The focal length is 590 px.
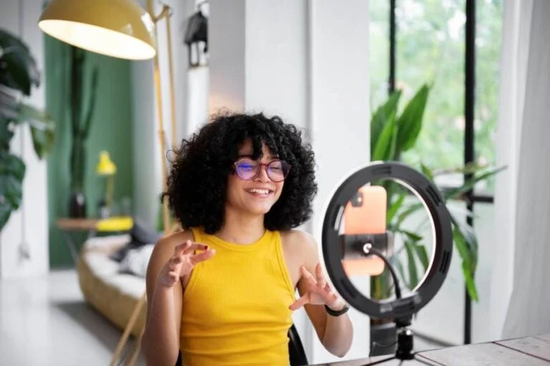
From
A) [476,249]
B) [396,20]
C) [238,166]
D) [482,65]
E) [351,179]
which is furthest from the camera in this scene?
[396,20]

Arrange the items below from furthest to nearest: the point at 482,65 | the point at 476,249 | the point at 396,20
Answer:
the point at 396,20 → the point at 482,65 → the point at 476,249

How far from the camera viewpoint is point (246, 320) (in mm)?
1376

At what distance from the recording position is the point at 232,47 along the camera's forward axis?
6.49 ft

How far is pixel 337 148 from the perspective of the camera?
2.07m

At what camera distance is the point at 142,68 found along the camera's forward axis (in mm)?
6250

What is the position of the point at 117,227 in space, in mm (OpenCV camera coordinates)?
(-1506, 429, 5664)

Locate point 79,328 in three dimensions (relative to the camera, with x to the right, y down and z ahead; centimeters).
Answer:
(-130, 97, 393)

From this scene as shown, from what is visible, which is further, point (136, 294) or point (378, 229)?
point (136, 294)

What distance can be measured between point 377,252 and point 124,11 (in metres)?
1.10

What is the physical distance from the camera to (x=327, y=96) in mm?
2039

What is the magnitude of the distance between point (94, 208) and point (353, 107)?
4916 mm

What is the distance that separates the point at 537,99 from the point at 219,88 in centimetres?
113

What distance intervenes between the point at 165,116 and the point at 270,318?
4318 millimetres

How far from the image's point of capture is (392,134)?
2.45 meters

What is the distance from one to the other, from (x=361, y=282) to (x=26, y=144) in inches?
178

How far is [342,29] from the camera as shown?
206 cm

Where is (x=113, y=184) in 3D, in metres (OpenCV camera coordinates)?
(-1.79, 0.01, 6.54)

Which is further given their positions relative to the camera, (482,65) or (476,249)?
(482,65)

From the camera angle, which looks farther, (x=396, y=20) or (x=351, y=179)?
(x=396, y=20)

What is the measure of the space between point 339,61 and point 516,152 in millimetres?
818

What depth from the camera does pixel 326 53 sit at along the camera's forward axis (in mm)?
2025

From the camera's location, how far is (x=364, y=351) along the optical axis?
2.21m
